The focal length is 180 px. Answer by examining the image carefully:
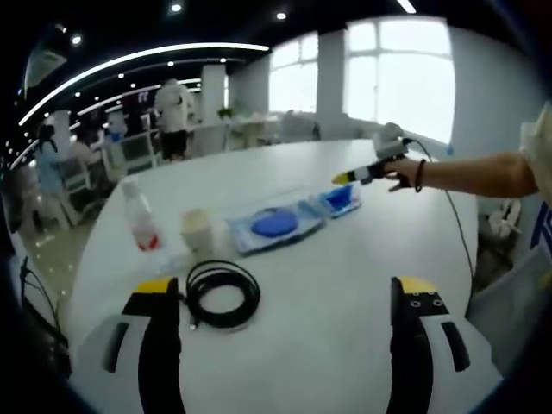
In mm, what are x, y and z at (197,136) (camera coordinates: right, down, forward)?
(-717, -551, 1349)

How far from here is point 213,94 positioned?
15.156ft

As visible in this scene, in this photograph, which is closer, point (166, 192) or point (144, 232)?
point (144, 232)

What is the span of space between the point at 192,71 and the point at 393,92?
6.003 meters

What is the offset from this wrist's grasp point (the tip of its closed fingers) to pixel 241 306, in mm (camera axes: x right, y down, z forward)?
(-55, 92, 92)

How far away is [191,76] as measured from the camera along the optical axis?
4.562 meters

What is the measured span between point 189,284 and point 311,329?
18.9cm

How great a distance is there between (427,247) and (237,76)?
674.7 cm

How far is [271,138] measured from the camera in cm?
261.5

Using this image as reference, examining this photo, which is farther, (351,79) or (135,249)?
(351,79)

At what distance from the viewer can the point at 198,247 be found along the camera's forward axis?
0.275 m

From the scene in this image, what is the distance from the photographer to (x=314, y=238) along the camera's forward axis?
0.368 meters

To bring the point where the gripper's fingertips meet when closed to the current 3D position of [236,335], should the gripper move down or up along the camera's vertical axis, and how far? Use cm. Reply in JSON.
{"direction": "down", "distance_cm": 12.4}

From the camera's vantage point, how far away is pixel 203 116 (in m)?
4.774

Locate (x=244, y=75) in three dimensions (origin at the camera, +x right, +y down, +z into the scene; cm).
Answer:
(-123.5, -403.5, 471.7)

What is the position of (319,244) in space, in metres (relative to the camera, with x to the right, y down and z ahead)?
(0.072, 0.084, 0.353)

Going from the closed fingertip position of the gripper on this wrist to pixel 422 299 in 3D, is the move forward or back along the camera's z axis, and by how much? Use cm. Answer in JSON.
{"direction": "back", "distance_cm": 5.8}

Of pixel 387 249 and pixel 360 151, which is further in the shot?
pixel 360 151

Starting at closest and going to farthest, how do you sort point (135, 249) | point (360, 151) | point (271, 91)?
point (135, 249), point (360, 151), point (271, 91)

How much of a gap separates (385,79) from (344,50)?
884 millimetres

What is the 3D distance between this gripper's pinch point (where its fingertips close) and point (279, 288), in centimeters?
16.0

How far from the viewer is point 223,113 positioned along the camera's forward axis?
10.123ft

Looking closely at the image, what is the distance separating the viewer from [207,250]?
289mm

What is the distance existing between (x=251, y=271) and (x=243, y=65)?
20.886ft

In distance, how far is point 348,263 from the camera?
0.305 metres

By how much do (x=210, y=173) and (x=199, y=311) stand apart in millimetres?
595

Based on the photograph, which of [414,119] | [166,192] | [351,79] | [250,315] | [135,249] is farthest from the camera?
[351,79]
